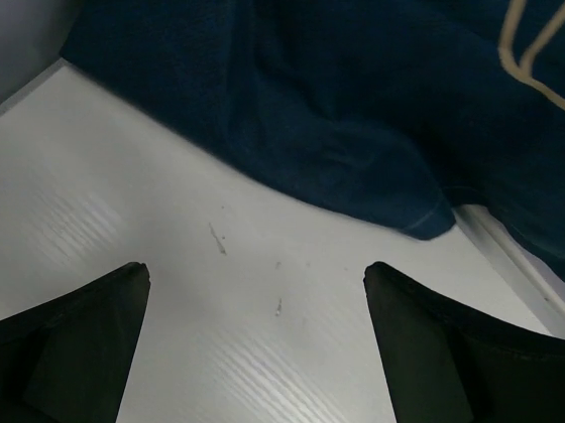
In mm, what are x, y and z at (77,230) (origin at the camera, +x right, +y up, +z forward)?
(-108, -10, 203)

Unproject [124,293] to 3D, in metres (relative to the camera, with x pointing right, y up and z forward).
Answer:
(-0.052, -0.027, 0.126)

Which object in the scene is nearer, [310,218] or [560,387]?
[560,387]

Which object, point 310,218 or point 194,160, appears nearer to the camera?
point 194,160

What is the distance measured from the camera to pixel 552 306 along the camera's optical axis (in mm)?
332

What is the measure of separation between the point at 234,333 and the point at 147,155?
0.374ft

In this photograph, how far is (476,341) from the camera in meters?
0.07

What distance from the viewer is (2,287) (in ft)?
0.61

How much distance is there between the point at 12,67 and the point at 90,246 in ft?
0.34

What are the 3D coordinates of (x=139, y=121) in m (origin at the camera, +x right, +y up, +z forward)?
(-0.081, 0.051, 0.223)

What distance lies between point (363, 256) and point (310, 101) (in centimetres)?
10.7

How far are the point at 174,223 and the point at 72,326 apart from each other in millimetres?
131

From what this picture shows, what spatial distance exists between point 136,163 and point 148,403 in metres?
0.13

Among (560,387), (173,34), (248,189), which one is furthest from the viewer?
(248,189)

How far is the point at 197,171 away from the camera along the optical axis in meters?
0.23

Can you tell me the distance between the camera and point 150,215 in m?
0.22

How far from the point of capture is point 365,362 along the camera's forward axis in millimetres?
257

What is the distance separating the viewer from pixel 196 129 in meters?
0.22

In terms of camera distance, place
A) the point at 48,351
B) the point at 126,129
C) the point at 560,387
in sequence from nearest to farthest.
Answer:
the point at 560,387
the point at 48,351
the point at 126,129

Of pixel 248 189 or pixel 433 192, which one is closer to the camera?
pixel 248 189

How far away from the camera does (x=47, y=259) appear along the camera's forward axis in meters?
0.20

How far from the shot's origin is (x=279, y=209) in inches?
9.79

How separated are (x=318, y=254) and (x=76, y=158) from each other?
5.98 inches
